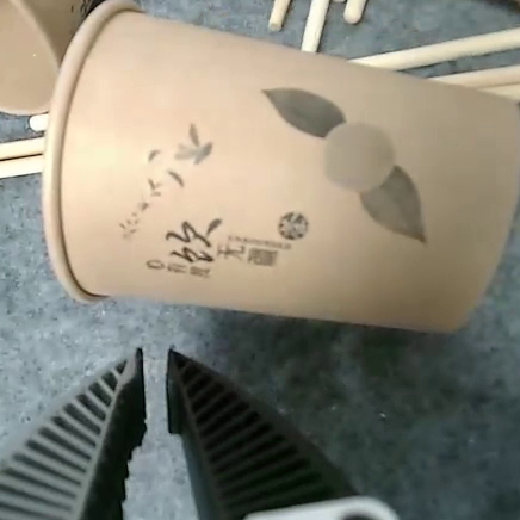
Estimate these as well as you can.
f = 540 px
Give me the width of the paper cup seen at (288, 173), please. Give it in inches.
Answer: 2.0 inches
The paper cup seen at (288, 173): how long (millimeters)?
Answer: 81 millimeters
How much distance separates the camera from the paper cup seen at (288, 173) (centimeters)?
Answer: 9.1 centimeters
